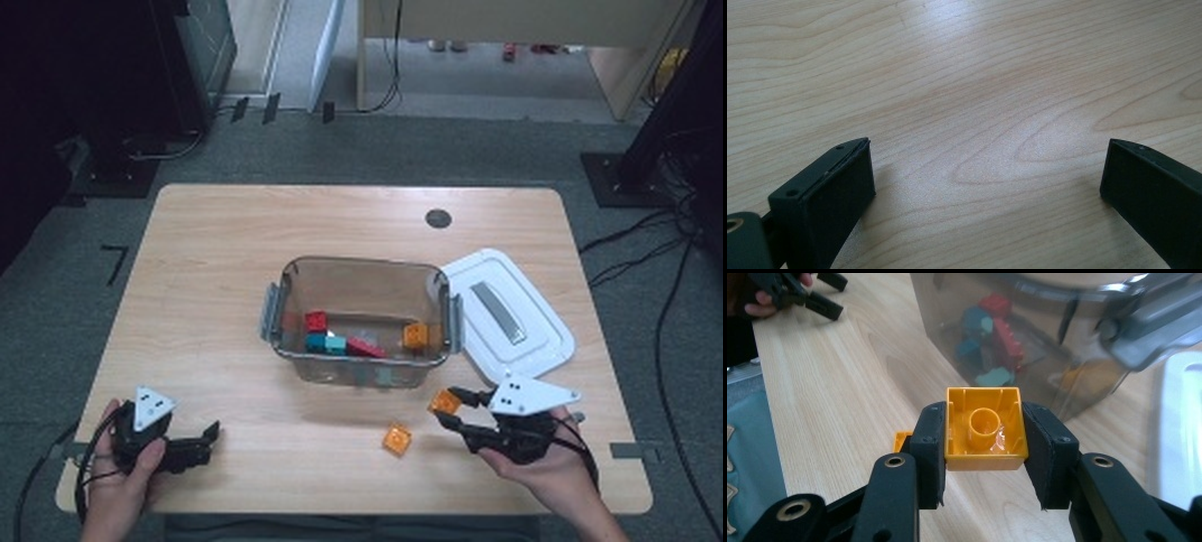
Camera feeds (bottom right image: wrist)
> From where this photo was taken, how far away is the spot at pixel column 1108, row 416? Report lengths in cm. Answer in JSON.
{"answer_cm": 21.3}
> I'd like to know which is nearer the camera: the spot at pixel column 1180, row 398 or the spot at pixel column 949, row 513. Answer in JSON.
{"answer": "spot at pixel column 949, row 513"}
> For this image, determine the depth of the spot at pixel column 1167, row 453. Report lengths in cm. Answer in JSON.
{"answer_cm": 17.6}
> Which object, the spot at pixel column 1035, row 514 or the spot at pixel column 1053, row 469, has more distance to the camera? Answer in JSON.
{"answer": "spot at pixel column 1035, row 514"}
> From the camera, how far is the spot at pixel column 973, row 285? Report lengths in cm. Answer in JSON.
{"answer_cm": 14.3}
